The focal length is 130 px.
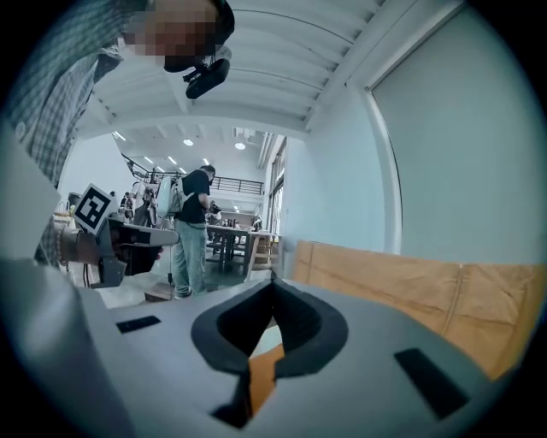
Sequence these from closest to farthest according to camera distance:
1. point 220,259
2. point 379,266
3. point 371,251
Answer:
point 379,266 < point 371,251 < point 220,259

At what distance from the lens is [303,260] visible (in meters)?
1.45

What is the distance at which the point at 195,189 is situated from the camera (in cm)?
118.8

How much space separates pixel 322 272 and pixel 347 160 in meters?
1.04

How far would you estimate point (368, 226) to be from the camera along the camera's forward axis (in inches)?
29.69

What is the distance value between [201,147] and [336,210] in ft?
24.03

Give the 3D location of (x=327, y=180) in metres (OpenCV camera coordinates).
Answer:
(0.609, -0.408, 1.302)

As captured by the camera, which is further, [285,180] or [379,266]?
[285,180]

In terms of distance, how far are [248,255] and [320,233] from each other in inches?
50.67

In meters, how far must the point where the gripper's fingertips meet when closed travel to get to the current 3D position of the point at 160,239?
0.18

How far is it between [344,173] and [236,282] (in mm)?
1850

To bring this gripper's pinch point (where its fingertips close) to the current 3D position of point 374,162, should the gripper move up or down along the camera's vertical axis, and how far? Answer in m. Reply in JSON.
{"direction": "up", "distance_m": 0.436}

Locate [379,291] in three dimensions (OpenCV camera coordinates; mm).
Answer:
(613, 416, 545)

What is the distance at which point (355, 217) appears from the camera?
88.0 centimetres

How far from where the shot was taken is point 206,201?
1.23 m

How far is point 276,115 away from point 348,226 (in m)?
1.88

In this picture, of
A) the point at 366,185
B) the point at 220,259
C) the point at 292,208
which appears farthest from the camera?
the point at 292,208

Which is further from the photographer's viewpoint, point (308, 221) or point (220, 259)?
point (220, 259)

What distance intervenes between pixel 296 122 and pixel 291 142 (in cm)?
108.1

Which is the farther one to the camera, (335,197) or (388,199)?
(335,197)

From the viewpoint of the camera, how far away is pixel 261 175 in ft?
21.50

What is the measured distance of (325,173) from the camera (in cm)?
135.4

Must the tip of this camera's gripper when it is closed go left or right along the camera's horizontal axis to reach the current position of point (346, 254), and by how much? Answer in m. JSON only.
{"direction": "right", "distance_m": 0.569}

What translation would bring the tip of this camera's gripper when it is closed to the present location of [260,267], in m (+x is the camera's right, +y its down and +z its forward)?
(-0.223, 0.968, 2.453)

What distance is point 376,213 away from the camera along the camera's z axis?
0.70 metres

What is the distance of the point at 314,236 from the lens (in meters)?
1.46

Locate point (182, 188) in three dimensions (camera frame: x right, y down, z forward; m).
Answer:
(-0.931, -0.306, 1.183)
